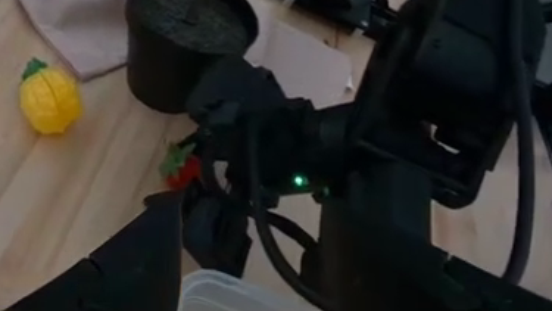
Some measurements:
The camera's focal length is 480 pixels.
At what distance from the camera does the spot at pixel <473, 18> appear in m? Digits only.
0.242
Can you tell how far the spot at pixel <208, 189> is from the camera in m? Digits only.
0.313
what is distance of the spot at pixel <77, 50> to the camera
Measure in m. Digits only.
0.442
